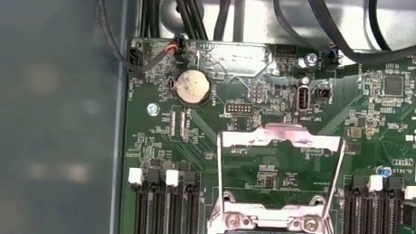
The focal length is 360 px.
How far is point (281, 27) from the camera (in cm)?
22.9
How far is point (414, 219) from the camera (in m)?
0.195
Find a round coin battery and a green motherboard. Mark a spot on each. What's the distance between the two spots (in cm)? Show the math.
Round coin battery: at (191, 86), depth ≈ 21.1 cm
Green motherboard: at (252, 76), depth ≈ 21.8 cm
Gap across the image ≈ 3.7 cm
Depth gap = 21.8 − 21.1 = 0.7 cm
Total distance = √(gap across the image² + depth gap²) = √(3.7² + 0.7²) = 3.8 cm
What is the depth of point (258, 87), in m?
0.218
